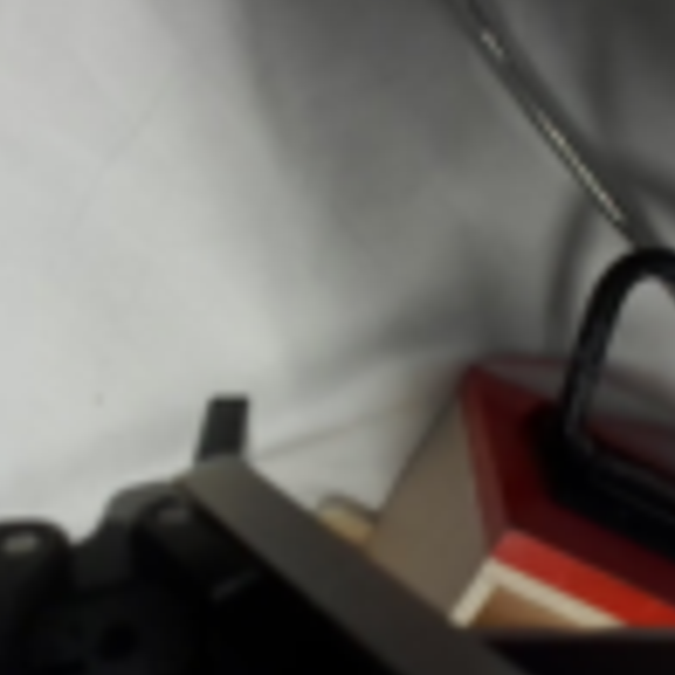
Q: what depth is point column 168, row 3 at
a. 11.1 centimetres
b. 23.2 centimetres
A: b
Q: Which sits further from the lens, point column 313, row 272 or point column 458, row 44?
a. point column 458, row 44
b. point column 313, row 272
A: b
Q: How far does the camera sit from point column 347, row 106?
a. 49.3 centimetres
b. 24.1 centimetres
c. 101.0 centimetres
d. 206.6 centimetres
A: b
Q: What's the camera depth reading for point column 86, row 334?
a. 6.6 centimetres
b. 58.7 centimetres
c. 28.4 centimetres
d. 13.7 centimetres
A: c
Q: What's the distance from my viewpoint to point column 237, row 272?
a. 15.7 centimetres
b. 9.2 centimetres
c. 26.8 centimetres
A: c
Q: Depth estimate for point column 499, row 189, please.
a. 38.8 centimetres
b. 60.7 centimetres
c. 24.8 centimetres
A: c
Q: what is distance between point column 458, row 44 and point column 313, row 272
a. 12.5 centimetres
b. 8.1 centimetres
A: b
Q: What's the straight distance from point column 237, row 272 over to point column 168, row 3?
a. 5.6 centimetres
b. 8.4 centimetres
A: b
